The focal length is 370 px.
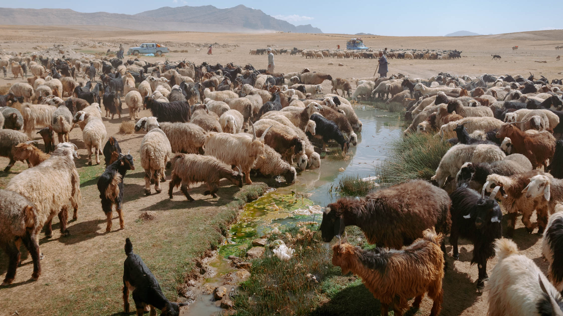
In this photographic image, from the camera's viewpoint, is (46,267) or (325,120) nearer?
(46,267)

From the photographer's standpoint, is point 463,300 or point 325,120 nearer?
point 463,300

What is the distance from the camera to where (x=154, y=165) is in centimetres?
810

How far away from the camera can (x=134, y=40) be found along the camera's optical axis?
71.8 metres

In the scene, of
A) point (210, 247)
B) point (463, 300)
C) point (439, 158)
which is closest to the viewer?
point (463, 300)

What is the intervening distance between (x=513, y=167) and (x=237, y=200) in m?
5.42

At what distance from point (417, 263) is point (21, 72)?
27856mm

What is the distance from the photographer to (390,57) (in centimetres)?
4490

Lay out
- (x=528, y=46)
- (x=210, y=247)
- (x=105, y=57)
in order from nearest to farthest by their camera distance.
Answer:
1. (x=210, y=247)
2. (x=105, y=57)
3. (x=528, y=46)

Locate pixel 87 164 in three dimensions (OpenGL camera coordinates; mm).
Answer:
(-4997, -174, -9550)

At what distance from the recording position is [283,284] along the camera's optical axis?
5.16 meters

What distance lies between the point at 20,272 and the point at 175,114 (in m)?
8.00

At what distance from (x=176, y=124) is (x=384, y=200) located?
6.63 metres

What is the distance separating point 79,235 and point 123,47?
57006 mm

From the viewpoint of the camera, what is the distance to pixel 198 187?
879 centimetres

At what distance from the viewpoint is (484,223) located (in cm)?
506

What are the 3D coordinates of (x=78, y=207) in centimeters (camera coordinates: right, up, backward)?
(-376, -91, -684)

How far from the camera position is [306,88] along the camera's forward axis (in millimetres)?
19420

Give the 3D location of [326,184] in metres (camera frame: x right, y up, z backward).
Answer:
(1.16, -0.69, -9.50)

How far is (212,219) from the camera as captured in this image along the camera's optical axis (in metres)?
6.93

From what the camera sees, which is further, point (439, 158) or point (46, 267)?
point (439, 158)

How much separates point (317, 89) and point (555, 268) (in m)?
15.9

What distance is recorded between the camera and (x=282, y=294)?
4925 mm
